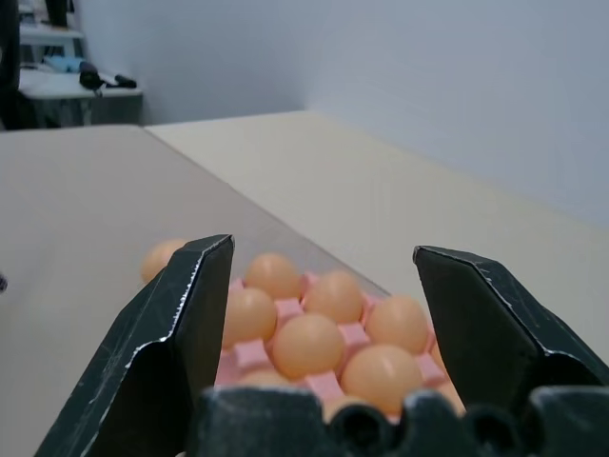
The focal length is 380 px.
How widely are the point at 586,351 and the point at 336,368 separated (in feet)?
0.536

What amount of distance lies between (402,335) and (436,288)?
6.06 inches

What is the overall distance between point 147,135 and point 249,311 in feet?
1.546

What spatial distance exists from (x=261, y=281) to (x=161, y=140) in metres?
0.418

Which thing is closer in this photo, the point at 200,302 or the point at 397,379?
the point at 200,302

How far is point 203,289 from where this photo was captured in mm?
70

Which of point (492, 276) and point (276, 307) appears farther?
point (276, 307)

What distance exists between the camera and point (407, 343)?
0.230m

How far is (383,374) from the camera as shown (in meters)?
0.197

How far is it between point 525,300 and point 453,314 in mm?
18

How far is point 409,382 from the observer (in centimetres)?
19.4

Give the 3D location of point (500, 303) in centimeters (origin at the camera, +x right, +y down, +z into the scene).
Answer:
(3.6, 1.3, 6.6)

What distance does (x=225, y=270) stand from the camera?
90 millimetres

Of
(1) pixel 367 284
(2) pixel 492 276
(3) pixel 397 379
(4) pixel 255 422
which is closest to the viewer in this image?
(4) pixel 255 422

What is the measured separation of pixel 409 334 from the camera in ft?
0.763

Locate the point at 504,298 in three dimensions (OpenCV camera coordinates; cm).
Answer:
(3.7, 1.3, 6.7)

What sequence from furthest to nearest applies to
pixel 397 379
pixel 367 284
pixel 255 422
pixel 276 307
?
pixel 367 284 > pixel 276 307 > pixel 397 379 > pixel 255 422

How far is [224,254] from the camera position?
8.7 centimetres

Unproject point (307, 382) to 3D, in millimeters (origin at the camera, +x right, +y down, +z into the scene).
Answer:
(4, 83, 200)

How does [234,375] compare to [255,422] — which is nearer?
[255,422]

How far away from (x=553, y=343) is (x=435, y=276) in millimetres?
33

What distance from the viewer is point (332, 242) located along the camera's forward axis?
390 mm

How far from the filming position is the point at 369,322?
0.798 ft
